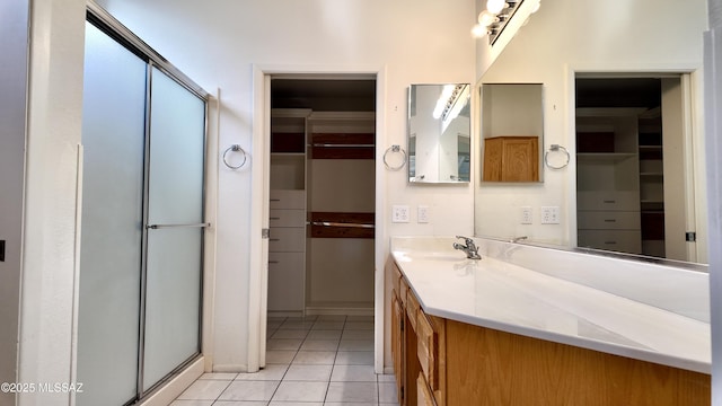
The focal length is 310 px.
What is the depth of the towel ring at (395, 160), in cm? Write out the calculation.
Edge pixels: (394, 144), (394, 170)
True size ≈ 17.6 cm
Apparent size = 170 − 144 = 26 px
Depth = focal length × true size ÷ apparent size = 310 × 17.6 ÷ 26 = 209.8 cm
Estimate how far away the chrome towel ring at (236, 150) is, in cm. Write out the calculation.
Edge pixels: (234, 144), (234, 170)
True size ≈ 17.7 cm
Apparent size = 170 − 144 = 26 px
Depth = focal length × true size ÷ apparent size = 310 × 17.7 ÷ 26 = 211.0 cm
